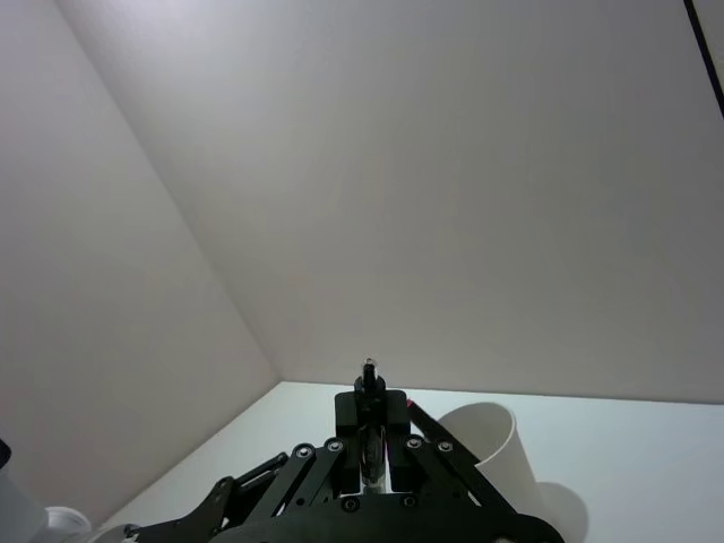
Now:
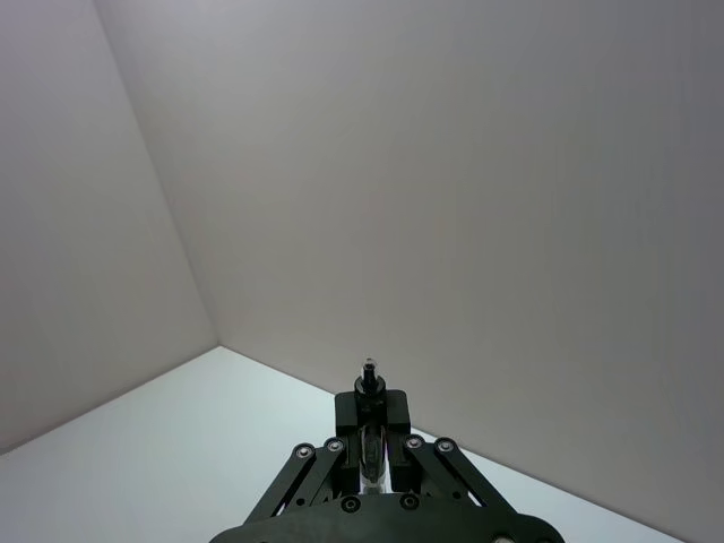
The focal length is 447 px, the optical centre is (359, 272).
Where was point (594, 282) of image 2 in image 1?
[564, 211]
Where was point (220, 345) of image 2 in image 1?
[282, 380]
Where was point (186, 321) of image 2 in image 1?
[247, 365]
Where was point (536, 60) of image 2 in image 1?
[472, 64]
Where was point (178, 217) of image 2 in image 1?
[222, 275]
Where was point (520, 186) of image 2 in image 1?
[489, 156]
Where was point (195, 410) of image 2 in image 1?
[274, 433]
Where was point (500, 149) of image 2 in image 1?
[466, 134]
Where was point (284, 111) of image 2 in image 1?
[296, 156]
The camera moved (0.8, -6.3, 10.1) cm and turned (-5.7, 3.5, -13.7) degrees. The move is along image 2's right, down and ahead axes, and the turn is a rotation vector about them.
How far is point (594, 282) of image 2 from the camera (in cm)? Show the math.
Same point in image 1: (564, 211)
Lens distortion: small
Corrected for the turn = (564, 211) rotated by (5.7, -3.5, 13.7) degrees = (548, 214)
Parallax in y = 214 - 282 = -68 px
Pixels from centre = 214 - 272 = -58 px
Depth = (focal length * move down - pixels from centre * move ahead) / parallax = (447 * (-6.3) - (-58) * 10.1) / (-68) = (-2816.1 - (-585.8)) / (-68) = -2230.3 / (-68) = 32.8 cm
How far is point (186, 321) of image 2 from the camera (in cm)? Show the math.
Same point in image 1: (247, 365)
Lens distortion: small
Corrected for the turn = (247, 365) rotated by (5.7, -3.5, 13.7) degrees = (206, 289)
Parallax in y = 289 - 321 = -32 px
Pixels from centre = 289 - 272 = 17 px
Depth = (focal length * move down - pixels from centre * move ahead) / parallax = (447 * (-6.3) - 17 * 10.1) / (-32) = (-2816.1 - 171.7) / (-32) = -2987.8 / (-32) = 93.4 cm
